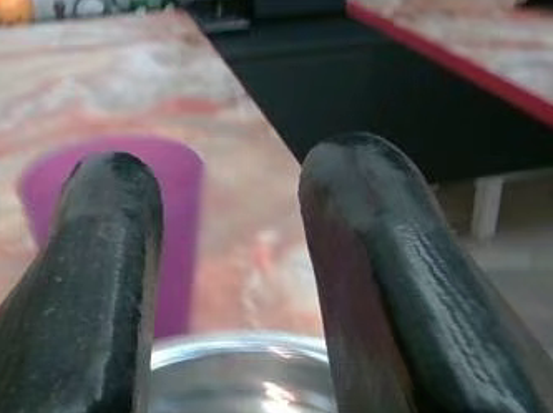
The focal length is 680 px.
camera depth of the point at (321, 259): 3.9 in
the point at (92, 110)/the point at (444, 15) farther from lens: the point at (444, 15)
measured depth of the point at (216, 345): 9.0 in
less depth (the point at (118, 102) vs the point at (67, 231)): the point at (67, 231)
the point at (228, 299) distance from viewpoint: 13.0 in
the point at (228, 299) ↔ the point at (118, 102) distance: 11.6 in
